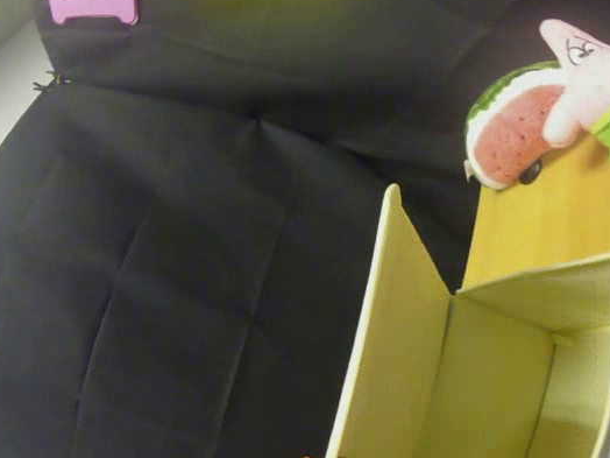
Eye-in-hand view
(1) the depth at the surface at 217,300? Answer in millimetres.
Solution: Close to 897 mm.
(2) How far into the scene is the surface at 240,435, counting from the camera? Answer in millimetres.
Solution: I'd estimate 768 mm.
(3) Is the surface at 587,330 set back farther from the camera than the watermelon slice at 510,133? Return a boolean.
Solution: False
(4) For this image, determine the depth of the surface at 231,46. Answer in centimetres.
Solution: About 81.4 cm.
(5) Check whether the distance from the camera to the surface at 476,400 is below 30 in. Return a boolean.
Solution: True
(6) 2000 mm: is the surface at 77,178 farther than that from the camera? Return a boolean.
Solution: False
